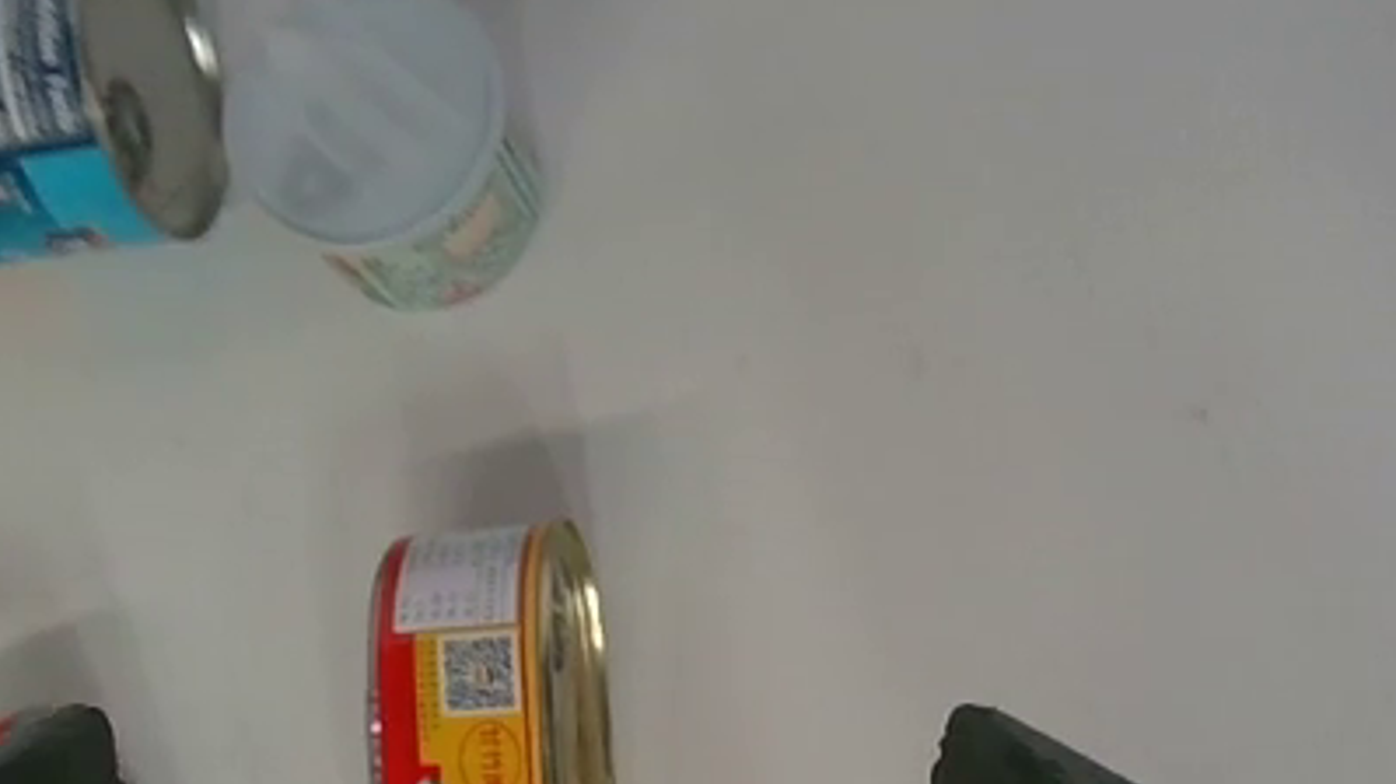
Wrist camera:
width of the light blue lid at pixel x=369, y=113, in millimetres?
66 mm

